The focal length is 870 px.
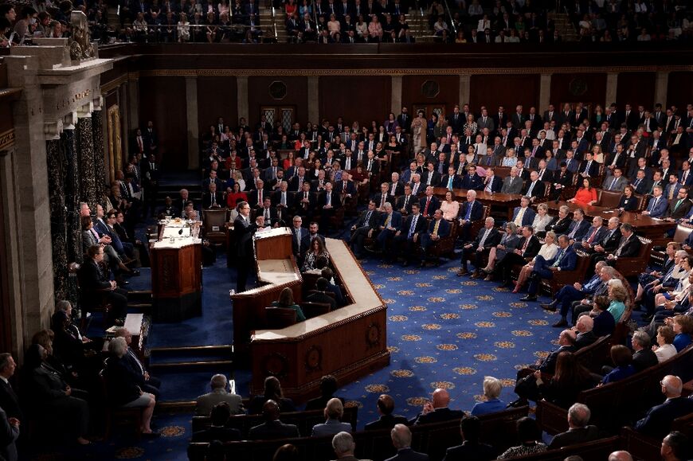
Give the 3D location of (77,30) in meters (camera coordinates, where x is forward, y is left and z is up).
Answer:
(11.47, 3.56, 2.65)

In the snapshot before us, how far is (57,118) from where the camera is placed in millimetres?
10023

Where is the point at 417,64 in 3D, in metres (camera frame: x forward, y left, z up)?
(23.39, -1.93, 4.48)

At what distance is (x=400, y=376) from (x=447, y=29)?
1498 cm

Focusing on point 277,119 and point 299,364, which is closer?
point 299,364

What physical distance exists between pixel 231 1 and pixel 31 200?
15.3 meters

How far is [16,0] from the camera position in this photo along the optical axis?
12.2 metres

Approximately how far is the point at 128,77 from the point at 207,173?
144 inches

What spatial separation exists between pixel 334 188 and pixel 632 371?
1066cm

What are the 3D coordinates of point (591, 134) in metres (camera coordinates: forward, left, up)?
(20.70, -5.86, 2.31)

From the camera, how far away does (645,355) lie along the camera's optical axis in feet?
27.9

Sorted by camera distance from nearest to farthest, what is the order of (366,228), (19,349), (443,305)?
(19,349) < (443,305) < (366,228)

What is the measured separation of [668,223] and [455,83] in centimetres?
1014

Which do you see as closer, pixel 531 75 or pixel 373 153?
pixel 373 153

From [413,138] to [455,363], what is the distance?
11.9 metres

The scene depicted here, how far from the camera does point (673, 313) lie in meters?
11.0

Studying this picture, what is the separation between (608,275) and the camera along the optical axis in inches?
448

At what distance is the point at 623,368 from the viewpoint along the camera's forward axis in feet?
27.3

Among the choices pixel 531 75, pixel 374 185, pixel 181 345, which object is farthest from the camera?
pixel 531 75

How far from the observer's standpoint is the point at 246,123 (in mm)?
23156

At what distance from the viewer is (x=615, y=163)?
61.0 feet

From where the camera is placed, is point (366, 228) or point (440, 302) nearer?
point (440, 302)

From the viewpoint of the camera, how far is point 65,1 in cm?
1272
